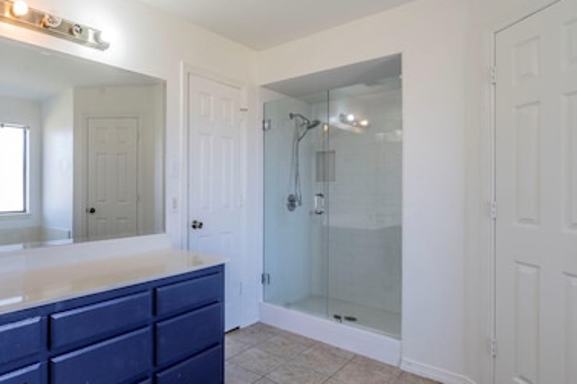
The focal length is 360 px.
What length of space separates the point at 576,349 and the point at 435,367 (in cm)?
91

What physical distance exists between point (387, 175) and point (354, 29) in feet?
4.30

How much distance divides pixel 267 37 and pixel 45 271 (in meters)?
2.50

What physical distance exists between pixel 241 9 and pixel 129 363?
7.97 feet

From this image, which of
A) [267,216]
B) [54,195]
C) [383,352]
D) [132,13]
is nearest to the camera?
[54,195]

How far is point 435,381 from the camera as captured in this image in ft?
8.27

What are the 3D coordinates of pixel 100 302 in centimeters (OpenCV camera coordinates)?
(-86, 50, 145)

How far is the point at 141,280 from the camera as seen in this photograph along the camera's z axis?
162cm

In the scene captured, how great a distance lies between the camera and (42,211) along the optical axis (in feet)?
6.02

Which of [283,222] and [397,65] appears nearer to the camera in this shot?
[397,65]

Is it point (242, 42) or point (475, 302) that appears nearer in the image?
point (475, 302)

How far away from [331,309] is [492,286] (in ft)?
4.79

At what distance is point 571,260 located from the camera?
6.17 feet

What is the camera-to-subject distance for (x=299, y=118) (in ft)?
12.4

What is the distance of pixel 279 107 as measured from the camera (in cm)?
362

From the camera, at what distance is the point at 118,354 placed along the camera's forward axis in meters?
1.51

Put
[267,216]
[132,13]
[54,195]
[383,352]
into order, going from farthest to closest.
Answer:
[267,216] → [383,352] → [132,13] → [54,195]

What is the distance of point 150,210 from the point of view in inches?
94.8

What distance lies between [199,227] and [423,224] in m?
1.63

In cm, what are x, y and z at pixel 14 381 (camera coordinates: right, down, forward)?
(-104, 72, 115)

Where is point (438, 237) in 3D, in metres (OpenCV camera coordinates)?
(0.96, 0.32, 2.59)

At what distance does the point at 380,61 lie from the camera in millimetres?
2901

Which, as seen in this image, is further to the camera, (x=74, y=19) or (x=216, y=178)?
(x=216, y=178)
